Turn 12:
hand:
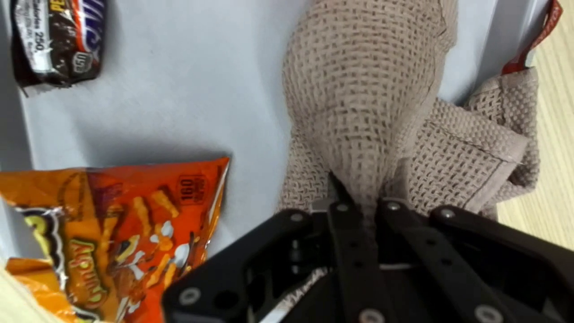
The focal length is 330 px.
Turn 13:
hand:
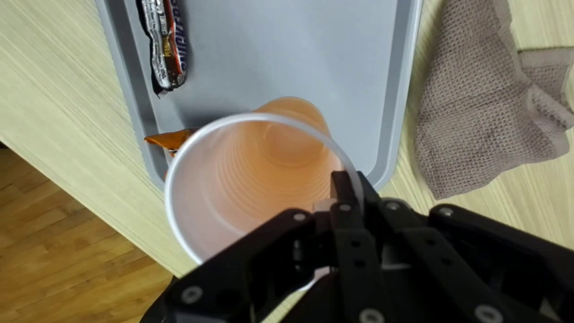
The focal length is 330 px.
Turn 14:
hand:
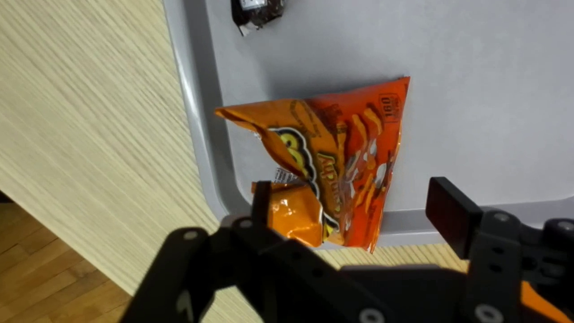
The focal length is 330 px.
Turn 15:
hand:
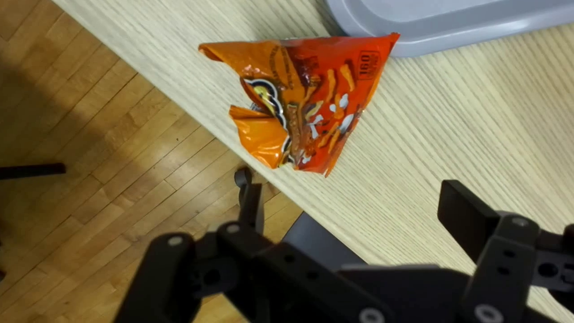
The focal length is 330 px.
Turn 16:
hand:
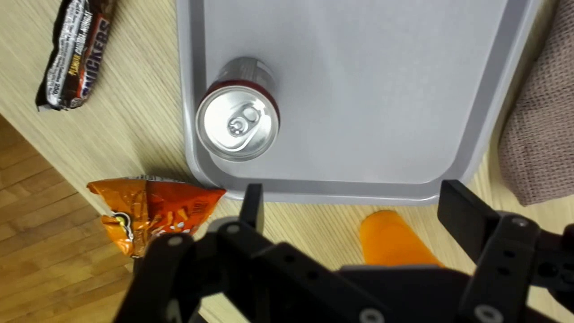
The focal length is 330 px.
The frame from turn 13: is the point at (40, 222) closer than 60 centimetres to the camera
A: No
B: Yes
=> A
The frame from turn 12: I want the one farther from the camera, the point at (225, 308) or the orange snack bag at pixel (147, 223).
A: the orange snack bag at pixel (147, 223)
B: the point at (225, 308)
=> A
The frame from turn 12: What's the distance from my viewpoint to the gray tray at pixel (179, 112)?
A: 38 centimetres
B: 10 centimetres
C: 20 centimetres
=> C
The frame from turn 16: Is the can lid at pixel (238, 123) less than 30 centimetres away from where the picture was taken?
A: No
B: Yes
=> B
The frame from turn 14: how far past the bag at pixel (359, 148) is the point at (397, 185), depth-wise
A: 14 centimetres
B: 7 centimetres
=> B
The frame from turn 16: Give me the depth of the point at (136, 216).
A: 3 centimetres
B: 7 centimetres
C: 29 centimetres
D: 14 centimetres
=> C
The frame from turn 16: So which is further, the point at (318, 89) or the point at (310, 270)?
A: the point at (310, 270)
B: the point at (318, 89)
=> B
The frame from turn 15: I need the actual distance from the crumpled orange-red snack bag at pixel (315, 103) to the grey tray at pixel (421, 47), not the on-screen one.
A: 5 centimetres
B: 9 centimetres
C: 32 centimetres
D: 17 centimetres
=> B
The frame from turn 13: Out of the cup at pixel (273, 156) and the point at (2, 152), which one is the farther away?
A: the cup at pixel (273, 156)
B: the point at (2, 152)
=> B
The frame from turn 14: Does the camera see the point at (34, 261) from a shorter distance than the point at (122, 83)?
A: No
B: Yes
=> A
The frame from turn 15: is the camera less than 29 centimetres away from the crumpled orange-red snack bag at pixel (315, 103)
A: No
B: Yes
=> B
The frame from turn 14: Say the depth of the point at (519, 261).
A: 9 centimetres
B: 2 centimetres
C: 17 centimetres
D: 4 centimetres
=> A
